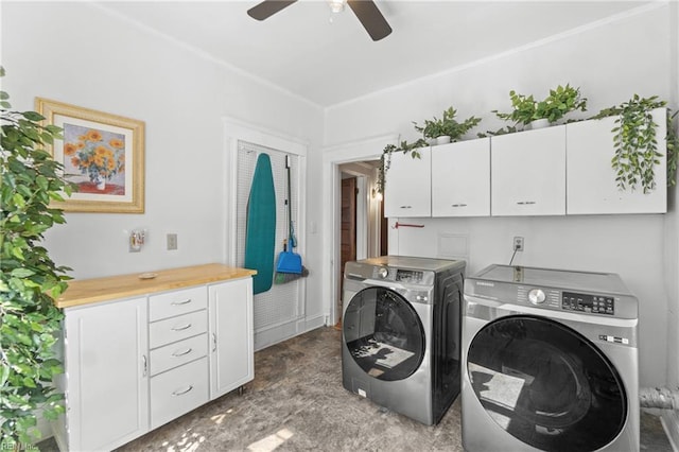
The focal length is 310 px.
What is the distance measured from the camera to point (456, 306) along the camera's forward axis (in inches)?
88.5

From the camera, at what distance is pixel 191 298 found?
195 centimetres

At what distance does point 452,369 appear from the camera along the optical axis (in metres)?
2.18

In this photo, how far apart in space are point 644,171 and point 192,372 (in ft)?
9.62

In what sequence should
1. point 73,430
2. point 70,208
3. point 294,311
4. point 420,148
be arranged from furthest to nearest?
1. point 294,311
2. point 420,148
3. point 70,208
4. point 73,430

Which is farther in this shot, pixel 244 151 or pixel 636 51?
pixel 244 151

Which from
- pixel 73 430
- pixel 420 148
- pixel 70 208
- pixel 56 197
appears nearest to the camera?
pixel 56 197

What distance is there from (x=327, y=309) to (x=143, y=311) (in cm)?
230

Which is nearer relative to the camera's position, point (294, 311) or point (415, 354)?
point (415, 354)

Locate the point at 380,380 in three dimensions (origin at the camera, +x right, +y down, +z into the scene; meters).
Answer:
(0.28, 1.05, 2.08)

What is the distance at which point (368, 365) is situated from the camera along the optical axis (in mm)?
2146

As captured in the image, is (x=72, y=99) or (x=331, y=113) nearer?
(x=72, y=99)

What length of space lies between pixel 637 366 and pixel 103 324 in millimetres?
2481

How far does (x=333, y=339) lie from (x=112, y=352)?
85.4 inches

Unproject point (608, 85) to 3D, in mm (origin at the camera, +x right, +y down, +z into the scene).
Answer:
(1879, -982, 2143)

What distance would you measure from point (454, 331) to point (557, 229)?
1.10 meters

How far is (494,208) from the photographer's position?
7.34 feet

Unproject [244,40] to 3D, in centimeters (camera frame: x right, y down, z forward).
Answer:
(-74, -144, 238)

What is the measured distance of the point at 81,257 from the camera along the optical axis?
1.95 meters

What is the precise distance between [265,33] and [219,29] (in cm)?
33

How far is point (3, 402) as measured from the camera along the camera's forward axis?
119cm

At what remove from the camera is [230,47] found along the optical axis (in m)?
2.47

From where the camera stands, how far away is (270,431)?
1.90 meters
